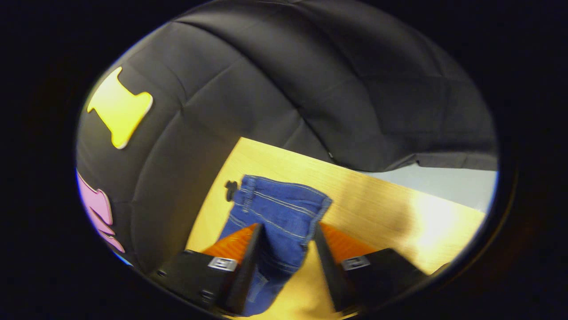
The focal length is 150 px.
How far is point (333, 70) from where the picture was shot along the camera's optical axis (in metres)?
0.29

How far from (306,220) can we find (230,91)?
39.5 centimetres

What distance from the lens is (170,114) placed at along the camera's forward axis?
0.23m

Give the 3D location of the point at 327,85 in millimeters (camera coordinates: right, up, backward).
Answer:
(126, 264, -349)

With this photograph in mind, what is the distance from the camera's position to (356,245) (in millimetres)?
74

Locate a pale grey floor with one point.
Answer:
(448,182)

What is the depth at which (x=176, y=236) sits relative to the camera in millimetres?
314

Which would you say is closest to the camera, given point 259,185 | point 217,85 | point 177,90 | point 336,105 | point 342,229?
point 342,229

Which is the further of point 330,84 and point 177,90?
point 330,84

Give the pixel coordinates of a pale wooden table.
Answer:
[368, 200]

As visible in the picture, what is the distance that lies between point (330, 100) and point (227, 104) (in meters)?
0.31

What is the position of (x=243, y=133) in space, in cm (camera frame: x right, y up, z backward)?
(-12.3, 10.2, -40.5)

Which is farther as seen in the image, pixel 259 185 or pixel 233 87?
pixel 233 87

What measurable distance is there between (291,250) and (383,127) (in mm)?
450

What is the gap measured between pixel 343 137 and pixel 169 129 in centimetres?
55.2

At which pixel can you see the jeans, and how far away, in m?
(279,213), 0.139 m

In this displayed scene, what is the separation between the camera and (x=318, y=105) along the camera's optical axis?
0.43 meters

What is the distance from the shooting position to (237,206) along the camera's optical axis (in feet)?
0.60

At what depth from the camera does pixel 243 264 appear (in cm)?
6.0

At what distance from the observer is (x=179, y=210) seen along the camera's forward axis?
32.1 cm
